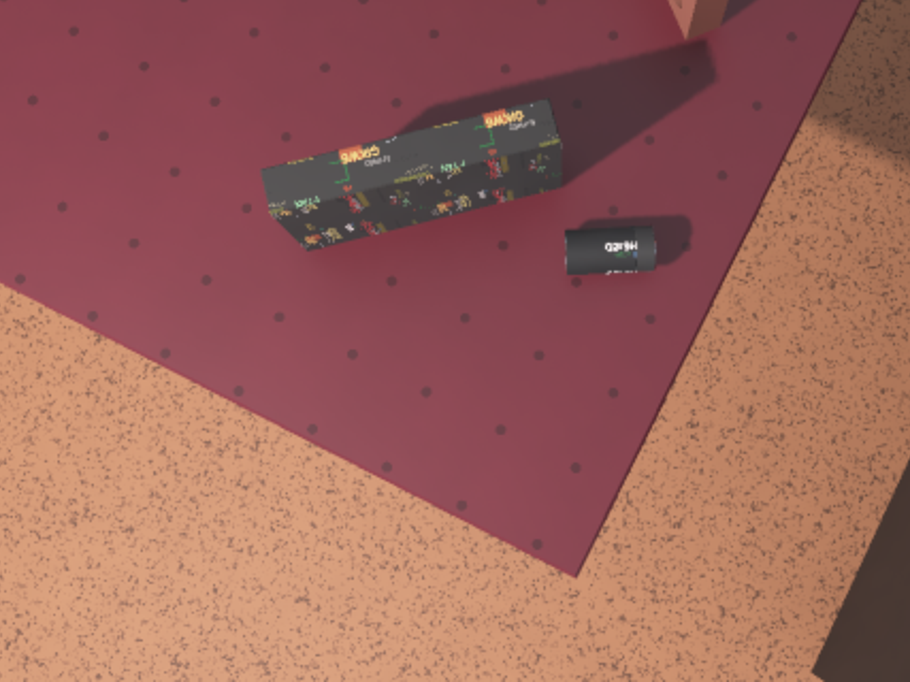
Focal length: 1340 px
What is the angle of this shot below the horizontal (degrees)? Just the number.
81

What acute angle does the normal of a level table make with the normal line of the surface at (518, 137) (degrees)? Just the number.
1

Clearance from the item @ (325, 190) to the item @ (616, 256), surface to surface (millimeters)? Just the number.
27

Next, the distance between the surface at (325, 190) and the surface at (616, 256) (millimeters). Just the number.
169

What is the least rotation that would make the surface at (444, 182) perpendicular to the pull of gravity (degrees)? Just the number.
89

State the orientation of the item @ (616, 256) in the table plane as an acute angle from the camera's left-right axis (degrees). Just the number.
2

